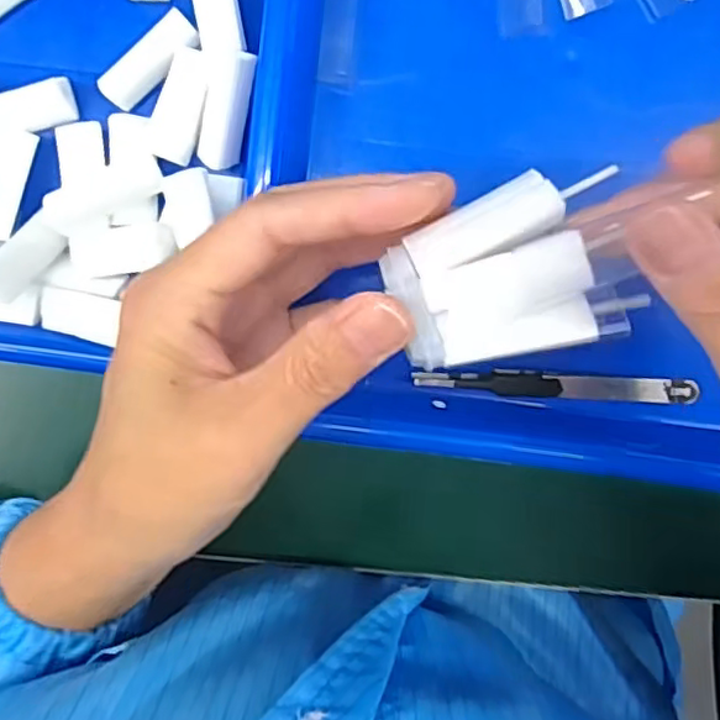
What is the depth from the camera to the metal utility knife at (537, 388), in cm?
29.4
